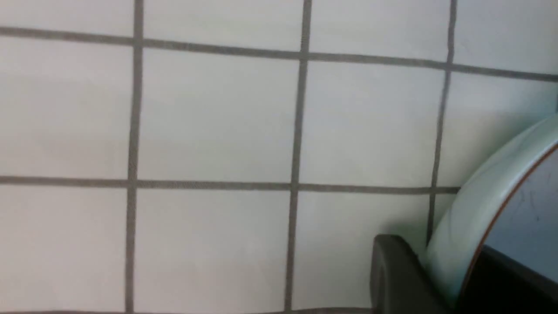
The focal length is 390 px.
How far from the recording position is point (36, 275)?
109mm

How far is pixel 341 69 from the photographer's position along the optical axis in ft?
0.39

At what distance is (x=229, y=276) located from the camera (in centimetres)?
11.9

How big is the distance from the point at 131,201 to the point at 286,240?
0.05 meters

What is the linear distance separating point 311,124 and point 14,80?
3.20 inches

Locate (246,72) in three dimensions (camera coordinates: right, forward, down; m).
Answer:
(-0.010, 0.114, -0.026)

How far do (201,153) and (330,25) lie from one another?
0.05 meters

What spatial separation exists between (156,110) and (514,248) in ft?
0.39

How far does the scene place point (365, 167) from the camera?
0.406 ft

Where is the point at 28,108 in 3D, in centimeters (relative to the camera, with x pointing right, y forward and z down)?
(-6.7, 10.5, -1.4)

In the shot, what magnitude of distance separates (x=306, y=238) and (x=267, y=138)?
0.03m

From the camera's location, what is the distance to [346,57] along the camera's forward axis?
11.9 centimetres

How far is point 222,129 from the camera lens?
114mm

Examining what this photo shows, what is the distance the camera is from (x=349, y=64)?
11.9 cm

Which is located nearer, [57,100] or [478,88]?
[57,100]

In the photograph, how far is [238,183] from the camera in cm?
11.7

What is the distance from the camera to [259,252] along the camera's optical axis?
0.12 meters

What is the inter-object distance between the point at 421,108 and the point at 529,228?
5.3 cm

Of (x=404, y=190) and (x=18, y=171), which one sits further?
(x=404, y=190)

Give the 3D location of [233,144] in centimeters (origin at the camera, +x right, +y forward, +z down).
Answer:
(-1.4, 11.5, -0.5)
